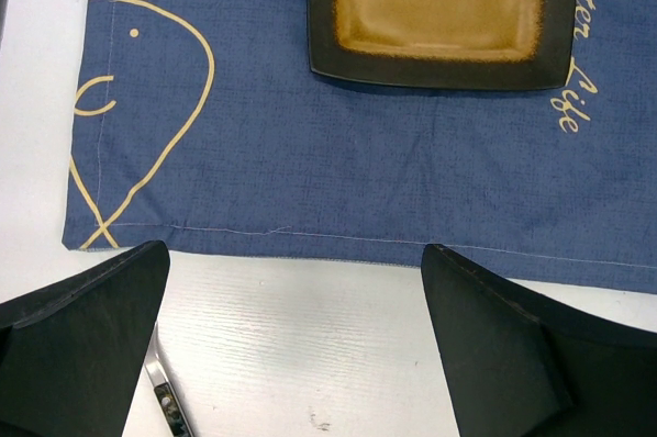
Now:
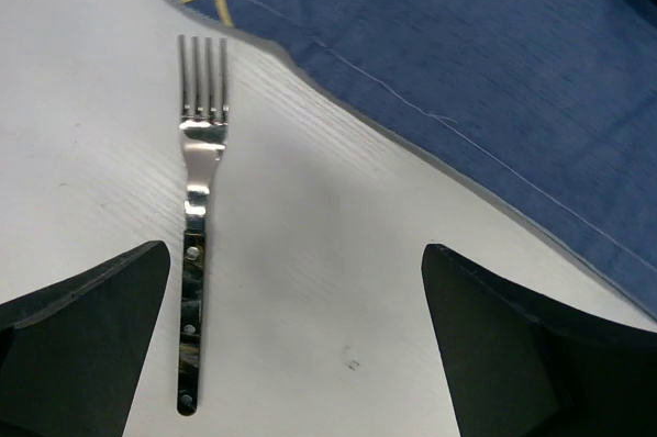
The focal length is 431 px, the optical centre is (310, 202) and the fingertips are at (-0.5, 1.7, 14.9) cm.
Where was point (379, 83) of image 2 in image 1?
[226, 231]
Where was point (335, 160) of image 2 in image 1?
[230, 290]
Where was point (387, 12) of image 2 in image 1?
[210, 185]
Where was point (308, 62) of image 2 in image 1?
[174, 243]
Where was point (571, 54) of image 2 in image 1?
[344, 142]
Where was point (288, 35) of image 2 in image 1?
[155, 234]
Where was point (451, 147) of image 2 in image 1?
[294, 245]
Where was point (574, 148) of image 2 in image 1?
[383, 198]
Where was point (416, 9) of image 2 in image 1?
[228, 171]
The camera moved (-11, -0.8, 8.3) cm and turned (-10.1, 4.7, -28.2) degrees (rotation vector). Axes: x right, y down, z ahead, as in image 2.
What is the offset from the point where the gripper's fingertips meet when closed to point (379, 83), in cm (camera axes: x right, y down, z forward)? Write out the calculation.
Same point in image 1: (226, 231)
Lens distortion: small
Without the rotation = (226, 231) rotated by (10.1, -4.7, 28.2) degrees = (204, 104)
Disparity in x = 204 - 379 = -175 px
Pixels from centre = 204 - 310 = -106 px
Depth = (focal length * move right - pixels from centre * move ahead) / disparity = (431 * (-11) - (-106) * 8.3) / (-175) = (-4741 - (-879.8)) / (-175) = -3861.2 / (-175) = 22.1 cm
Right of the camera = (x - centre x) * depth / focal length = (379 - 310) * 22.1 / 431 = 3.5 cm
Down from the camera = (y - centre y) * depth / focal length = (83 - 202) * 22.1 / 431 = -6.1 cm
From the fingertips = (right, down, depth) - fingertips = (3.5, -6.1, 22.1) - (-0.5, 1.7, 14.9) = (4.0, -7.8, 7.2) cm
Between the fingers? no
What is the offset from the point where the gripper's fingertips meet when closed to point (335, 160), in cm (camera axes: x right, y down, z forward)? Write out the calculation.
Same point in image 1: (230, 290)
Lens distortion: small
Without the rotation = (230, 290) rotated by (10.1, -4.7, 28.2) degrees = (181, 160)
Disparity in x = 181 - 335 = -154 px
Pixels from centre = 181 - 310 = -129 px
Depth = (focal length * move right - pixels from centre * move ahead) / disparity = (431 * (-11) - (-129) * 8.3) / (-154) = (-4741 - (-1070.7)) / (-154) = -3670.3 / (-154) = 23.8 cm
Right of the camera = (x - centre x) * depth / focal length = (335 - 310) * 23.8 / 431 = 1.4 cm
Down from the camera = (y - centre y) * depth / focal length = (160 - 202) * 23.8 / 431 = -2.3 cm
From the fingertips = (right, down, depth) - fingertips = (1.4, -2.3, 23.8) - (-0.5, 1.7, 14.9) = (1.9, -4.0, 8.9) cm
Between the fingers? no
